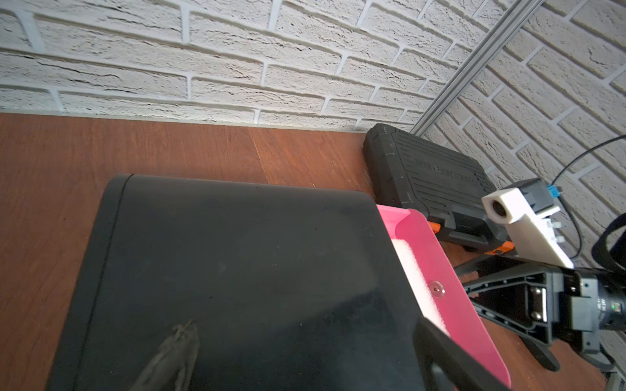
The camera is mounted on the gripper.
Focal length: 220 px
Work out how far the surface at (195, 231) is from the camera's viewpoint. Use m. Just the number. 0.123
Work out how far the surface at (309, 244) is from the camera's viewpoint. Use m. Just the number. 0.146
Work out how far the surface at (405, 50) is from the camera's viewpoint. Use m. Just the number. 0.514
Work out how far the surface at (556, 57) is from the camera's viewpoint. Use m. Just the number. 0.502
Work out how far the surface at (77, 207) is from the camera's viewpoint. Use m. Just the number. 0.273
